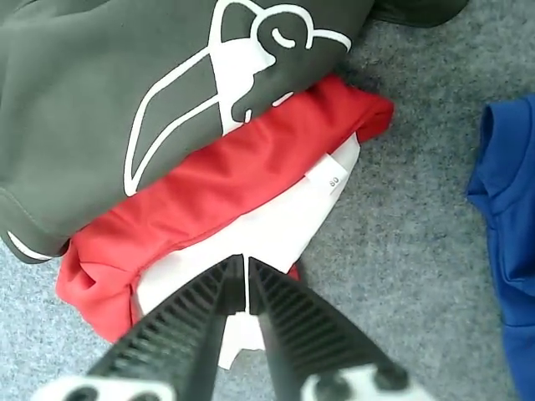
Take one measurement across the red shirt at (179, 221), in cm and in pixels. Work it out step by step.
Real size ≈ 19.5 cm
Endpoints: (73, 305), (351, 87)
Apparent size = sqrt((351 - 73)^2 + (305 - 87)^2) = 353 px
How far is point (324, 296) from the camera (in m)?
0.238
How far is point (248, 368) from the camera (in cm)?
25.3
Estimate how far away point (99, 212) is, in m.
0.179
